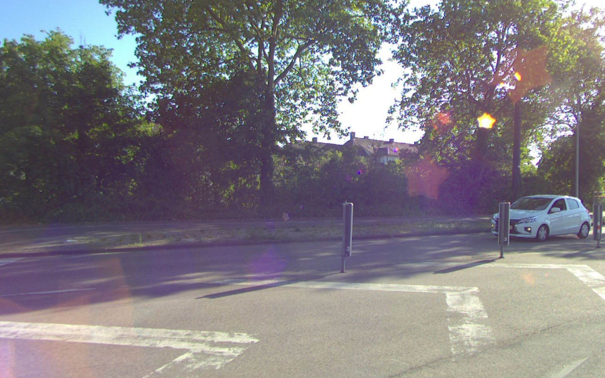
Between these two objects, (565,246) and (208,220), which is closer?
(565,246)

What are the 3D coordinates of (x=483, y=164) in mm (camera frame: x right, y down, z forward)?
(10652, -1396, 24606)

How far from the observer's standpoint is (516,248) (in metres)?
11.1

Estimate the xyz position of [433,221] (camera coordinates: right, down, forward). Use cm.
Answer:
(528, 126, 1689)

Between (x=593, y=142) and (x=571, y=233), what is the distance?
18622mm

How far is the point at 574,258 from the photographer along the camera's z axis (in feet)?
30.3

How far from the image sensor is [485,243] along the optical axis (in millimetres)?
12170

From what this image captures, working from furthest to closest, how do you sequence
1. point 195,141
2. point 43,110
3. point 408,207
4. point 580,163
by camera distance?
point 580,163, point 408,207, point 195,141, point 43,110

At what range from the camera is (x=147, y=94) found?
799 inches

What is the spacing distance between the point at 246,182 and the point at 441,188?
10794 mm

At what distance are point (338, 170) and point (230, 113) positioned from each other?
5.73 metres

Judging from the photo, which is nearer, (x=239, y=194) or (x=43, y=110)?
(x=43, y=110)

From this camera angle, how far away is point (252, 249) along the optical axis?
35.6 ft

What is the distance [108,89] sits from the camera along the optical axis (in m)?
18.9

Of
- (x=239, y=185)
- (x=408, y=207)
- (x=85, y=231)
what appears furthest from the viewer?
(x=408, y=207)

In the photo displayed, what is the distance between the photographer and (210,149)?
59.0ft

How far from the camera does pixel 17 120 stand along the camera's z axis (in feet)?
56.4

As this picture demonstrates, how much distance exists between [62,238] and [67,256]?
2697mm

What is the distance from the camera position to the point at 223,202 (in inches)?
783

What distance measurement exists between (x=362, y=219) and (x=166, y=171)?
352 inches

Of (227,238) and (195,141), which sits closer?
(227,238)

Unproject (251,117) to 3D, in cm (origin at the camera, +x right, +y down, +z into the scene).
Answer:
(-211, -282, 1758)

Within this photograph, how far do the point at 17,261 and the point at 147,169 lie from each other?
10549 mm
